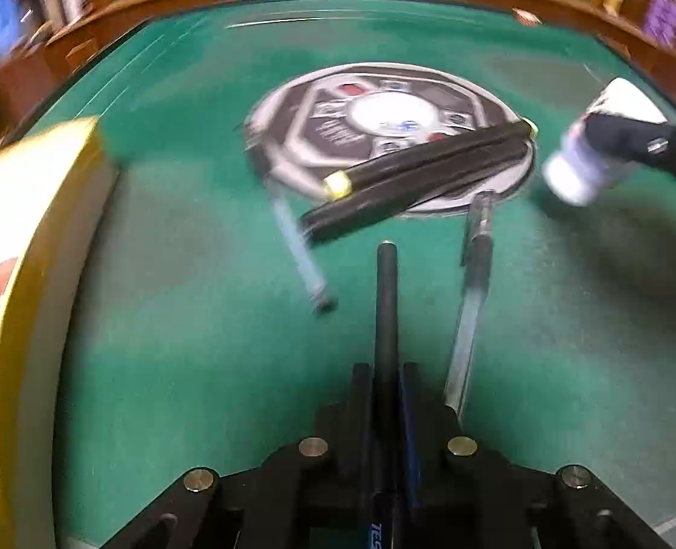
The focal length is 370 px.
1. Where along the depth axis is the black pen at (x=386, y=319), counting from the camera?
13.8 cm
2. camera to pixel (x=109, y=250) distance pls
17.2 cm
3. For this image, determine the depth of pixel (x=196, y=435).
11.9 cm
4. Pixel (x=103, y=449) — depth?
11.3 cm
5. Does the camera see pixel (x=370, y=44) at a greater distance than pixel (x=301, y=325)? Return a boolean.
true
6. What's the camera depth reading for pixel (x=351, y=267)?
16.1 cm
